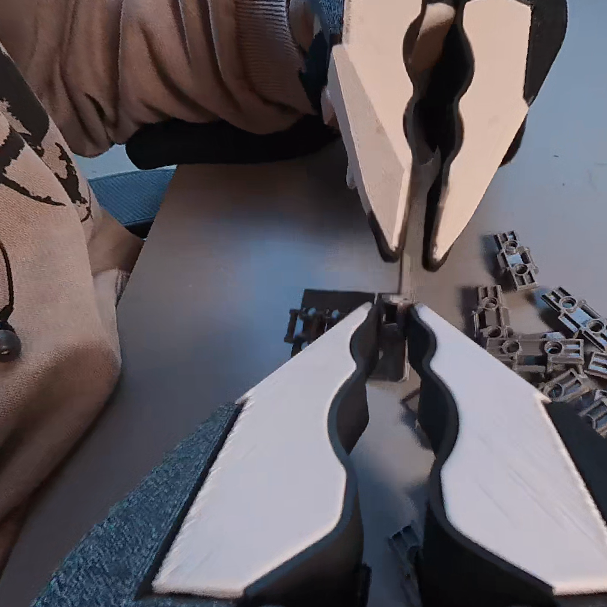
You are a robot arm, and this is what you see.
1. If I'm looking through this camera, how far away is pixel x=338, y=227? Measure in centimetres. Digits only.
27.8
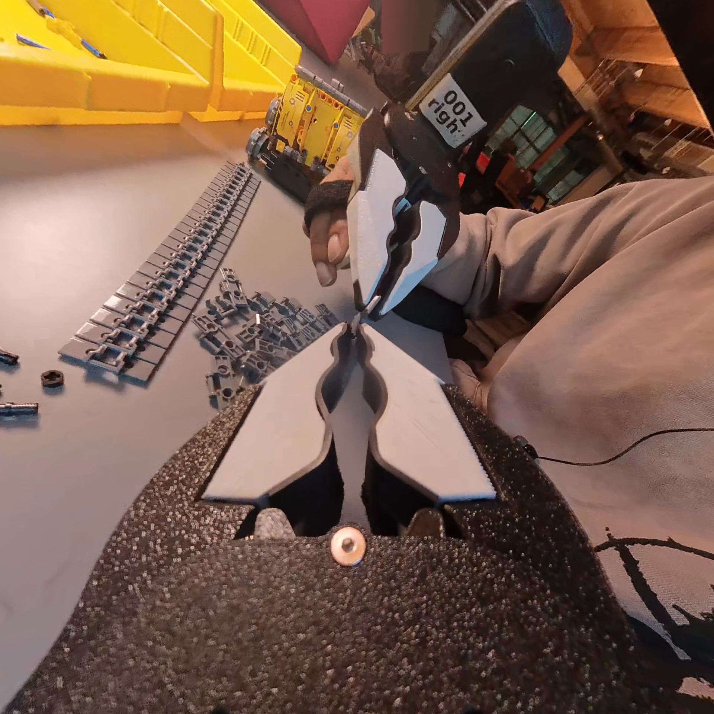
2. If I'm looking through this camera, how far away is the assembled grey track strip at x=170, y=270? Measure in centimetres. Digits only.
20.2
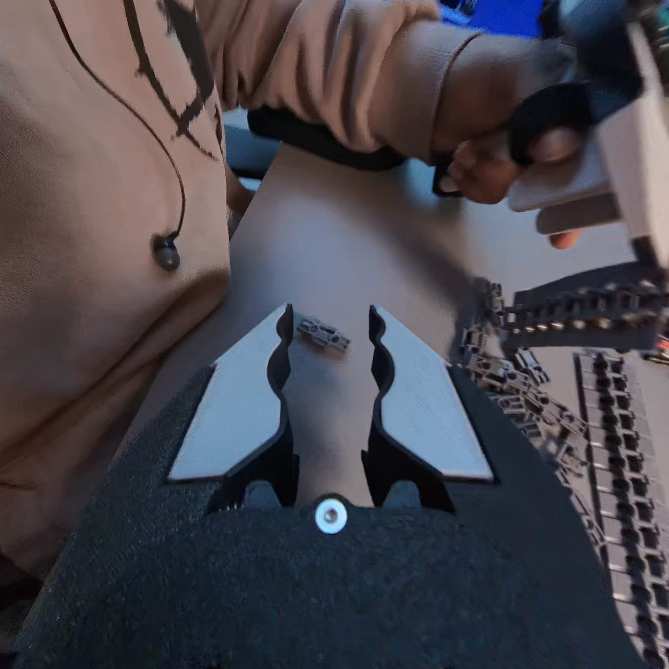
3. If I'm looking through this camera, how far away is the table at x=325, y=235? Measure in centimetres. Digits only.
23.6
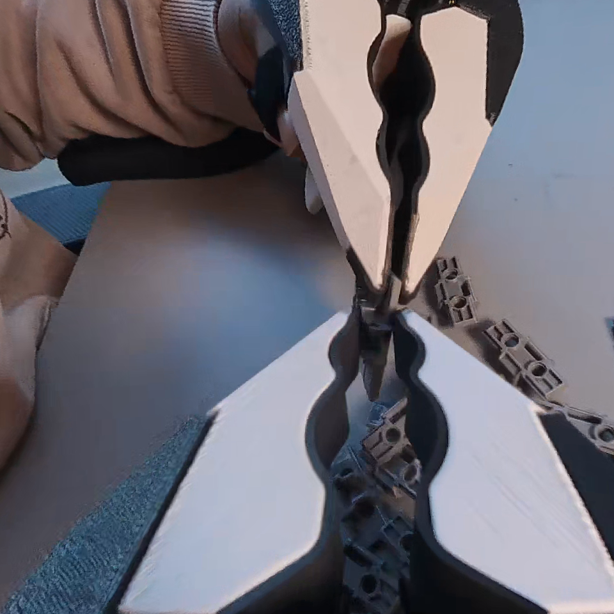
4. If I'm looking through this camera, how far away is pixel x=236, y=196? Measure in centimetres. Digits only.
31.7
